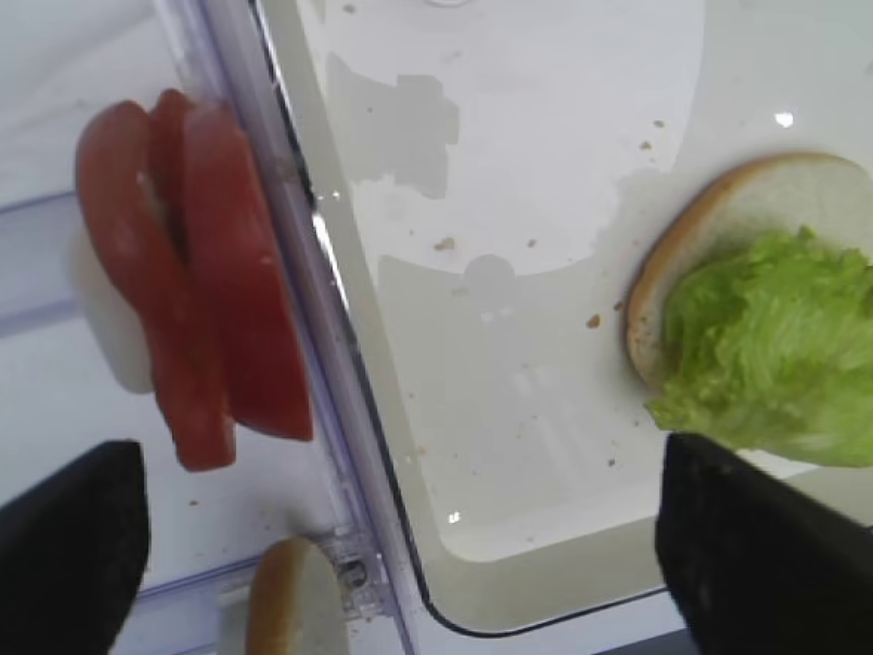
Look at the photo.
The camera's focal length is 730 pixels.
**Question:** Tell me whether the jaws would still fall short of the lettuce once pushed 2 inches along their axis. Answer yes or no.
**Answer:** yes

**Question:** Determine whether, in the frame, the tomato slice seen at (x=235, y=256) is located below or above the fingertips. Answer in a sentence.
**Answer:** In the frame, the tomato slice seen at (x=235, y=256) is above the fingertips.

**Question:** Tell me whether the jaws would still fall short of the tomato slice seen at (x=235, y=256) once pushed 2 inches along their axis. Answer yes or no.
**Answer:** no

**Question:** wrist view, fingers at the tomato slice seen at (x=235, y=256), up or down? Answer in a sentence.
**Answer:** Head up to aim at the tomato slice seen at (x=235, y=256).

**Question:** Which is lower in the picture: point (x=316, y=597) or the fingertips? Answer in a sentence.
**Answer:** Point (x=316, y=597) is lower in the picture.

